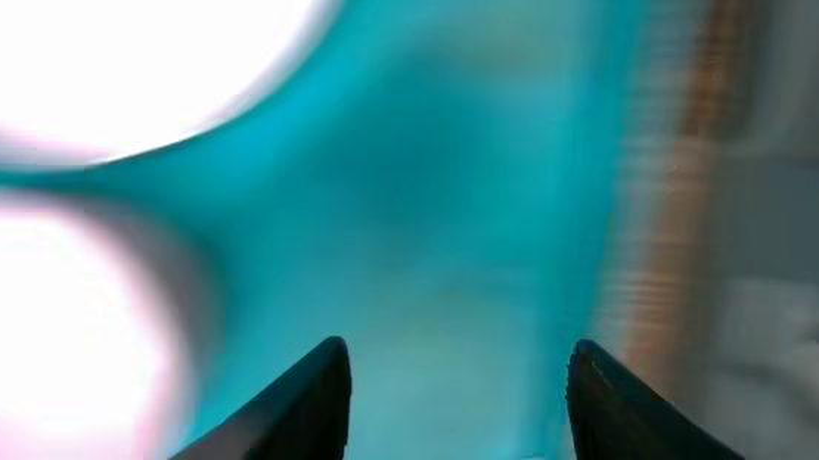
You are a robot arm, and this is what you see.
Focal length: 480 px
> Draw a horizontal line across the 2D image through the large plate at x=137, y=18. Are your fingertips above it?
no
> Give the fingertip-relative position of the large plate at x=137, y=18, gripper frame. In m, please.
0.116 to the left, 0.057 up and 0.109 forward
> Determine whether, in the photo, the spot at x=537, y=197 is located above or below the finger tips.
above
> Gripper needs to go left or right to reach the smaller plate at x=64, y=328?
left
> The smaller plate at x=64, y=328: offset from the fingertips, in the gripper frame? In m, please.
0.155 to the left, 0.055 down and 0.075 forward
